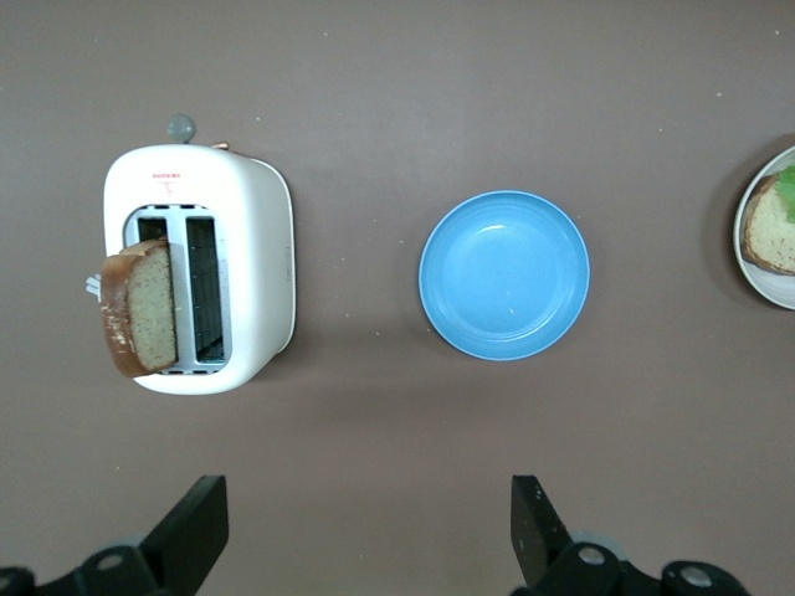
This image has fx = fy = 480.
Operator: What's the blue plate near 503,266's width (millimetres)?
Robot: 198 millimetres
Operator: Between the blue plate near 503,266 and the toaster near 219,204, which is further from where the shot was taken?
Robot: the blue plate
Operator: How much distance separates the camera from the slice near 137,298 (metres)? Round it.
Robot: 0.37 metres
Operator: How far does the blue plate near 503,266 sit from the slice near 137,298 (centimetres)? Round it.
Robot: 39 centimetres
